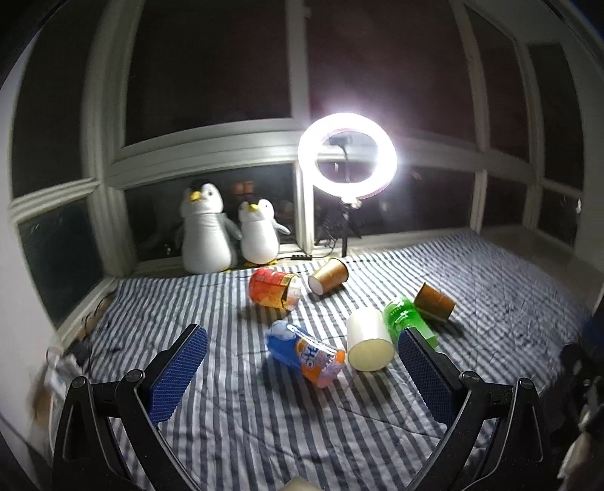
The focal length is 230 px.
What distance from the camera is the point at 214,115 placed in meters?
0.60

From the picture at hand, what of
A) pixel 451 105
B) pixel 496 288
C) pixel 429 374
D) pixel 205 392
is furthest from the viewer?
pixel 451 105

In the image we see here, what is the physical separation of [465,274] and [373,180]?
0.40m

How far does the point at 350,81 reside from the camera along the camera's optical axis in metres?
0.64

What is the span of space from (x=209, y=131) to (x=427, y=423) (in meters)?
0.86

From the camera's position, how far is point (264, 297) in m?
0.49

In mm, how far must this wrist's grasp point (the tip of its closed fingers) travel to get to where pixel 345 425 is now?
236

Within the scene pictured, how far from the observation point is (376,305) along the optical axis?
1.666ft

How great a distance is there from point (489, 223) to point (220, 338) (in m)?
1.43

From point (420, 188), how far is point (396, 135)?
0.26m

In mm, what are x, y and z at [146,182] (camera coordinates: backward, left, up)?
(-633, 537, 257)

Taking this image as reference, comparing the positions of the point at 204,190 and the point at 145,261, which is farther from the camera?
the point at 145,261

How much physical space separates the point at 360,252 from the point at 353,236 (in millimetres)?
124

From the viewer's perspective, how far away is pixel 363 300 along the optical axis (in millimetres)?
527

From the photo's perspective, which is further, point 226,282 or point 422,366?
point 226,282

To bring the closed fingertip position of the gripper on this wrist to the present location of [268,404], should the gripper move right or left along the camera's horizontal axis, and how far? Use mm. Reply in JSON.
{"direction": "left", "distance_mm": 51}

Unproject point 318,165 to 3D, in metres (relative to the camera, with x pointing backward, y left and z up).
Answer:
(-0.740, -0.050, 0.312)

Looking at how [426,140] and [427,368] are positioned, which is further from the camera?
[426,140]

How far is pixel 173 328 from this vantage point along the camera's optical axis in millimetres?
443

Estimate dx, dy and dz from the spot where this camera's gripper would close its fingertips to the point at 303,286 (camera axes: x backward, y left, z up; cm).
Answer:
(-47.3, -0.1, -3.9)

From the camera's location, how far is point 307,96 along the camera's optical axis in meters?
0.61

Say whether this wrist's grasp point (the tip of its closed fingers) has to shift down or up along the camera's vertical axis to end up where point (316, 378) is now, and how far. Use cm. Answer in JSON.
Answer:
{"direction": "down", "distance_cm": 13.5}

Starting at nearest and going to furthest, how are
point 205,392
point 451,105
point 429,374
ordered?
point 429,374 < point 205,392 < point 451,105

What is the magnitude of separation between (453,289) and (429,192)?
1.769 ft

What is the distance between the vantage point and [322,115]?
0.68 metres

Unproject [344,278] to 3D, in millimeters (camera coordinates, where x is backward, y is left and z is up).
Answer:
(-569, -102, -51)

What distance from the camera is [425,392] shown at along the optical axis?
0.08 m
